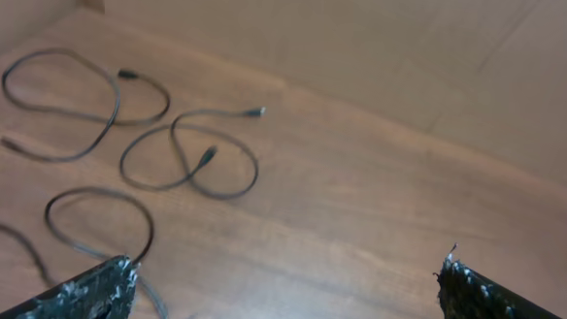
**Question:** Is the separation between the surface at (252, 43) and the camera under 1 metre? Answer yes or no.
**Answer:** Yes.

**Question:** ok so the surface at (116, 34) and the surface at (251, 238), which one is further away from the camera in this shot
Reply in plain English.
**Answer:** The surface at (116, 34) is further away.

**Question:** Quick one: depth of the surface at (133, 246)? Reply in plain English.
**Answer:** Its depth is about 0.428 metres.

